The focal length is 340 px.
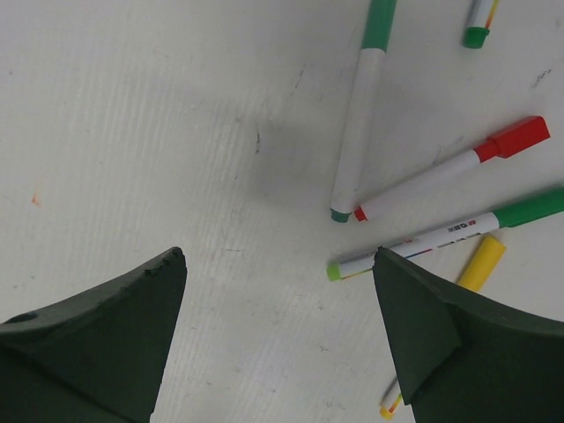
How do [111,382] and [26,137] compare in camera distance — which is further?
[26,137]

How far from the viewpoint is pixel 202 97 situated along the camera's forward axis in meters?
0.192

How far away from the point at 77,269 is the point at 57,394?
18.8cm

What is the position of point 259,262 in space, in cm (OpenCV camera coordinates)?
(-1.5, 3.0, 21.6)

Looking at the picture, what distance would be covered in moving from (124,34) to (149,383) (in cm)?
17.6

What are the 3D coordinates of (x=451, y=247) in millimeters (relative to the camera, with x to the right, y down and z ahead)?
(99, 20, 200)

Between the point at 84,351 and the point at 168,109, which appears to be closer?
the point at 84,351

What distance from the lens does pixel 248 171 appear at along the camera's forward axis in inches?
7.91

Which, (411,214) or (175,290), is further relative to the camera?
(411,214)

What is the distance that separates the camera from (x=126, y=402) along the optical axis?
0.304 ft

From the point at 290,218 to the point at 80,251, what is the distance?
0.142 meters

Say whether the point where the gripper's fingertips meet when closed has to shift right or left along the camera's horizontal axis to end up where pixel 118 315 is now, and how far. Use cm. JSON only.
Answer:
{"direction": "left", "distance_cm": 4.1}

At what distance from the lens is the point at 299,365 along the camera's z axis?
235 mm

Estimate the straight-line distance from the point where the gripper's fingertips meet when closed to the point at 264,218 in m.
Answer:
0.061

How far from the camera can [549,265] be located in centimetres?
20.0

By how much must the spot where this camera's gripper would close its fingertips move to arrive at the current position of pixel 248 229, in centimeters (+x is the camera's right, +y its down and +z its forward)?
(-2.0, -0.8, 6.2)

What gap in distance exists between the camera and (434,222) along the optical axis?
198 mm

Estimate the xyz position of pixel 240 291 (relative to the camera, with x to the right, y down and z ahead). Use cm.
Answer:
(-2.8, 5.0, 22.3)

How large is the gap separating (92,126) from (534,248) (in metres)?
0.269

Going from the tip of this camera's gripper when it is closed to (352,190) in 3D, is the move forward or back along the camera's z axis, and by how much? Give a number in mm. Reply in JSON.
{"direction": "forward", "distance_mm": 43}

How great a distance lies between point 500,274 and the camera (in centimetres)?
20.4

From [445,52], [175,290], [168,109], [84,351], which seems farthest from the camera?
[168,109]

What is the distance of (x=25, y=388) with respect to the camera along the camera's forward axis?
2.35 inches

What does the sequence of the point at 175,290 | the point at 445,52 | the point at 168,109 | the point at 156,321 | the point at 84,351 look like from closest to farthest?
the point at 84,351, the point at 156,321, the point at 175,290, the point at 445,52, the point at 168,109

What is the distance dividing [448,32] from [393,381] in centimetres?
21.4

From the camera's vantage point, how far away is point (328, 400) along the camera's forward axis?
241mm

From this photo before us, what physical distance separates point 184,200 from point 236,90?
0.072m
